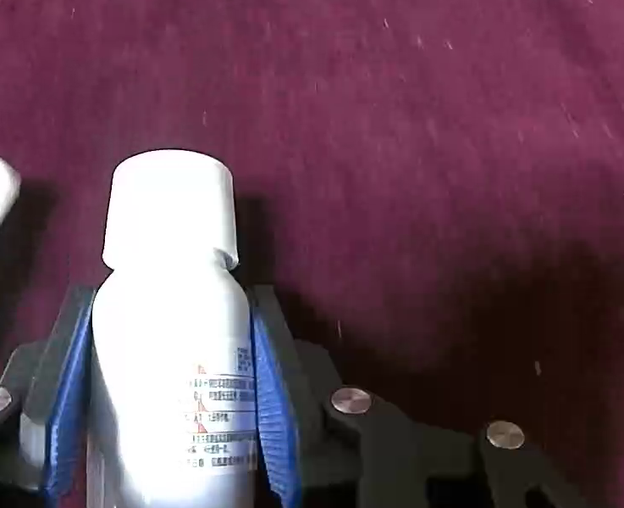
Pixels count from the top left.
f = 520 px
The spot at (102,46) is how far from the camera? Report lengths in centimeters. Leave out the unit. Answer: 14.9
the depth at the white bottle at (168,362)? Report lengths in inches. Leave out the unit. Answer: 3.6
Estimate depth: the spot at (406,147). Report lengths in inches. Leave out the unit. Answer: 6.1
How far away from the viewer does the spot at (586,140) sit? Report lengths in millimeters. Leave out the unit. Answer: 168
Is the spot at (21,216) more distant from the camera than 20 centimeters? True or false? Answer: false
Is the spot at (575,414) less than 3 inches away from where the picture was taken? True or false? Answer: false
